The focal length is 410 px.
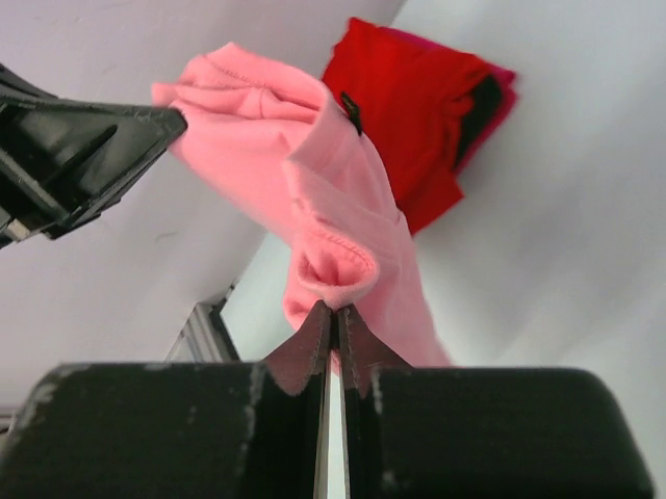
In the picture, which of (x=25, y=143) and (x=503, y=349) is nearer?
(x=25, y=143)

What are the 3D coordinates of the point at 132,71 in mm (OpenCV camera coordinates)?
(-257, -236, 497)

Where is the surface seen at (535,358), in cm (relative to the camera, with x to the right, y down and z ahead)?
(17.7, 8.9, 35.2)

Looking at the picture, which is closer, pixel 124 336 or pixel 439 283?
pixel 439 283

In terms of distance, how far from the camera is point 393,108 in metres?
0.458

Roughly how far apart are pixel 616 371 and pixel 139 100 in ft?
1.976

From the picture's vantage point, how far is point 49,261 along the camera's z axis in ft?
1.888

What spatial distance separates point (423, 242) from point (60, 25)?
0.477m

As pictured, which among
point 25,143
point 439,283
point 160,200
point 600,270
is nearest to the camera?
point 25,143

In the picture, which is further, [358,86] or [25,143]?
[358,86]

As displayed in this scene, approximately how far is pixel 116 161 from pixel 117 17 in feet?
1.138

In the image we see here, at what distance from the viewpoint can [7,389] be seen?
660mm

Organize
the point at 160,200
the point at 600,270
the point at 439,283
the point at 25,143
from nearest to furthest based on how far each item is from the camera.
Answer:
the point at 25,143, the point at 600,270, the point at 439,283, the point at 160,200

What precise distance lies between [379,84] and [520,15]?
0.180 meters

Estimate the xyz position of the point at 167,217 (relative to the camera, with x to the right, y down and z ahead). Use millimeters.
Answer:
(-269, -63, 634)

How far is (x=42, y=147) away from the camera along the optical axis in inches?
8.64

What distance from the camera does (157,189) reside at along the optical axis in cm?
60.0

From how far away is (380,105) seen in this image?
0.476 metres

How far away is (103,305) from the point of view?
2.178 ft

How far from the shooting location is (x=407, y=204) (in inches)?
16.31

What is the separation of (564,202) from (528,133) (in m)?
0.089

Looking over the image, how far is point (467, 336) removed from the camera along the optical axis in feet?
1.314

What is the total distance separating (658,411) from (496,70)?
355mm
